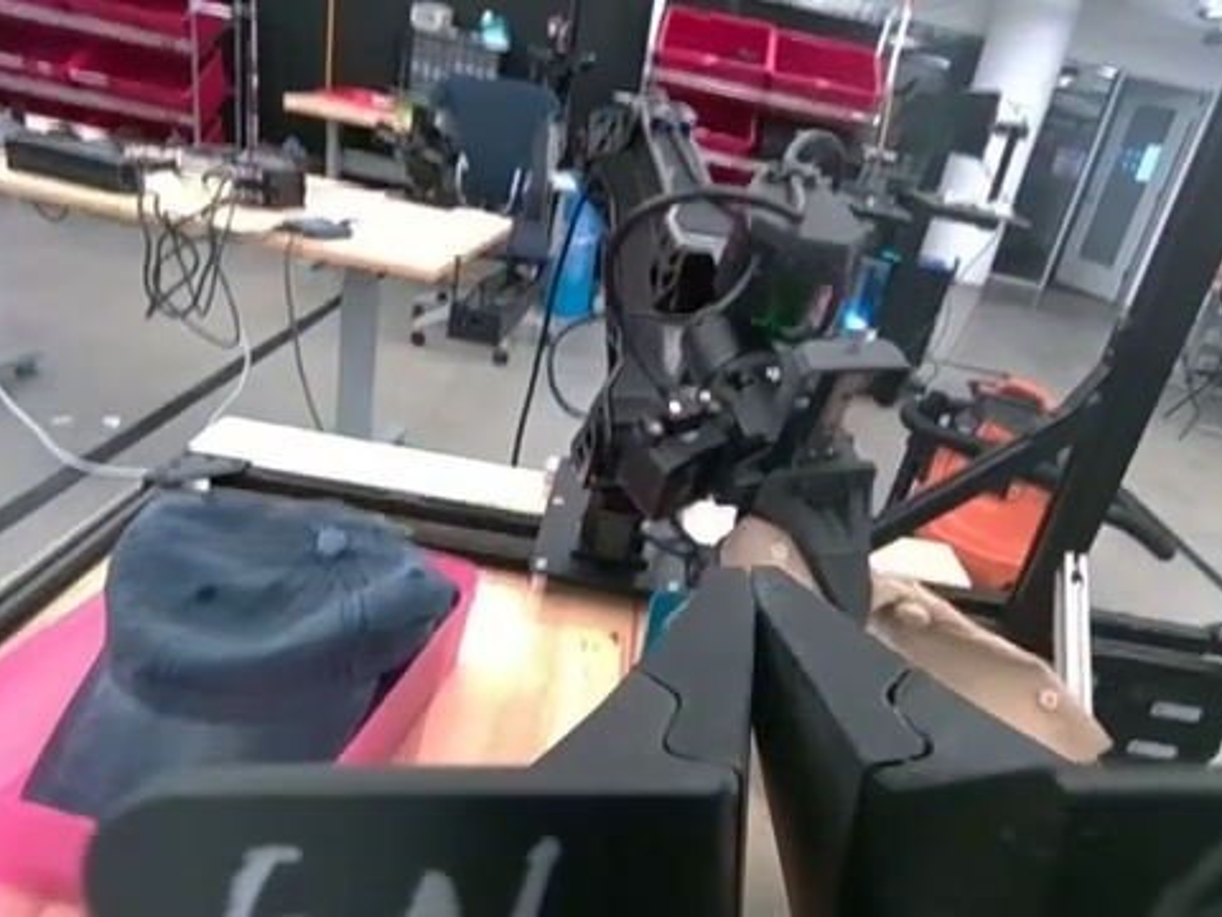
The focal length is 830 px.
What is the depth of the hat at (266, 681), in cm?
41.8
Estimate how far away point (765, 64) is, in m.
4.361
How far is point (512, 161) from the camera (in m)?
3.361
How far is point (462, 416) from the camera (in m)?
2.980
